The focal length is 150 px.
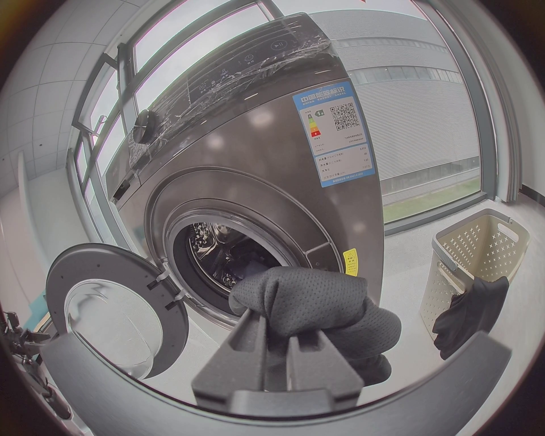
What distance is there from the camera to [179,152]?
186mm

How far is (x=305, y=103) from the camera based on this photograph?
0.438 feet

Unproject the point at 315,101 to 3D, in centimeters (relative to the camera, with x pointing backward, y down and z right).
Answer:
(-13.1, -12.5, 4.6)

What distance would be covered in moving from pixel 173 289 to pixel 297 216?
396 mm

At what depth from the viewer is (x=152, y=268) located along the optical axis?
12.02 inches

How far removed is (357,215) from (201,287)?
42.2 centimetres

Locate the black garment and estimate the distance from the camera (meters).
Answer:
[307,304], 0.067 meters

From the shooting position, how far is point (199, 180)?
20.5cm

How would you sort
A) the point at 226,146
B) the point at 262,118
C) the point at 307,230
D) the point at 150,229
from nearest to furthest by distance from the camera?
the point at 262,118
the point at 226,146
the point at 307,230
the point at 150,229

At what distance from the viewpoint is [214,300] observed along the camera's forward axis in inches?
14.61

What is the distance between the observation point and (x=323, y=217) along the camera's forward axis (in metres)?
0.182

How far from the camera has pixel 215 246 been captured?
2.066ft

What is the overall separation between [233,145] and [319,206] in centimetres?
13.1

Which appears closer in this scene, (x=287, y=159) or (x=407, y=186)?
(x=287, y=159)

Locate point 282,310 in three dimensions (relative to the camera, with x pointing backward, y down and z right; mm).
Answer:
(-67, 47, 5)

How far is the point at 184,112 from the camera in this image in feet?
0.505

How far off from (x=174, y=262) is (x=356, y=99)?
44.7 cm

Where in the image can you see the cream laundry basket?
(479, 249)

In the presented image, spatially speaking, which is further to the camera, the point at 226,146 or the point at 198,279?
the point at 198,279
